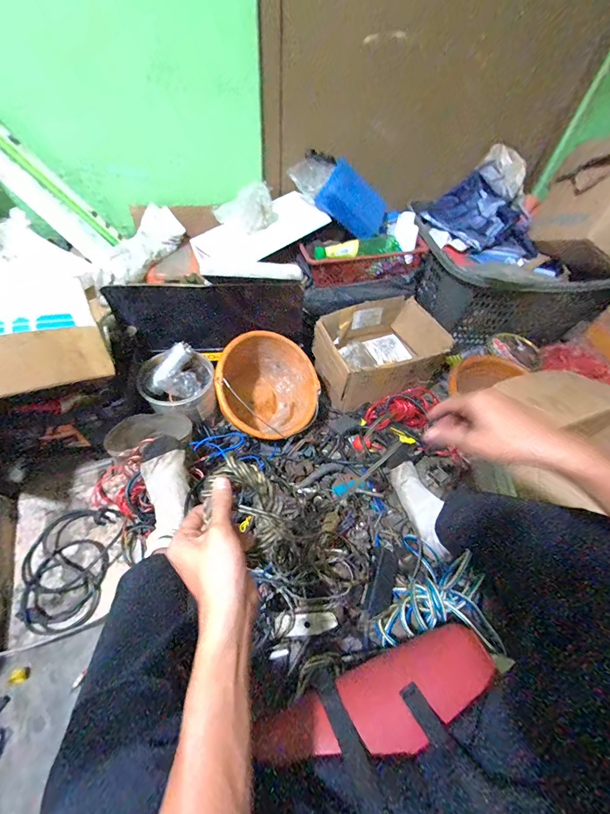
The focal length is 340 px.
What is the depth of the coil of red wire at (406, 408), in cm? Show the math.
Endpoints: (363, 419), (439, 399)
True size ≈ 20.5 cm
Size in the image = √((439 − 363)² + (419 − 399)²) = 79 px
Distance = focal length × true size ÷ size in the image = 340 × 20.5 ÷ 79 = 88.2 cm
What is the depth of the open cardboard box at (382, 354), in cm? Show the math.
Endpoints: (321, 381), (450, 335)
True size ≈ 37.4 cm
Size in the image = √((450 − 321)² + (381 − 335)²) = 137 px
Distance = focal length × true size ÷ size in the image = 340 × 37.4 ÷ 137 = 92.8 cm
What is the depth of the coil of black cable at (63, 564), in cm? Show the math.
Endpoints: (92, 509), (37, 635)
True size ≈ 27.4 cm
Size in the image = √((92 − 37)² + (635 − 509)²) = 137 px
Distance = focal length × true size ÷ size in the image = 340 × 27.4 ÷ 137 = 68.0 cm
